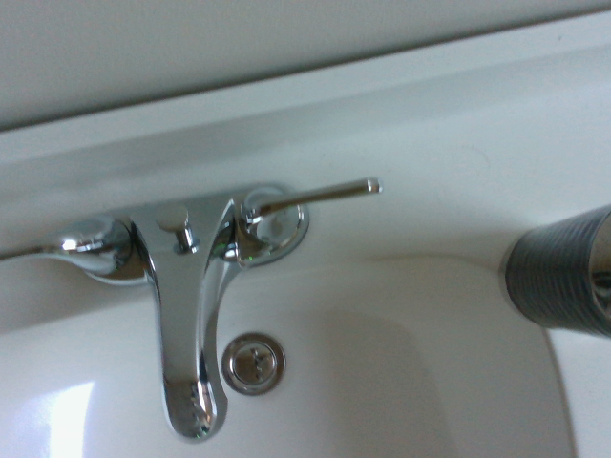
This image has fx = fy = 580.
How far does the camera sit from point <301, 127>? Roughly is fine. 14 inches
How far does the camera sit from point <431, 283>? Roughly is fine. 14 inches
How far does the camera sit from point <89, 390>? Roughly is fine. 14 inches
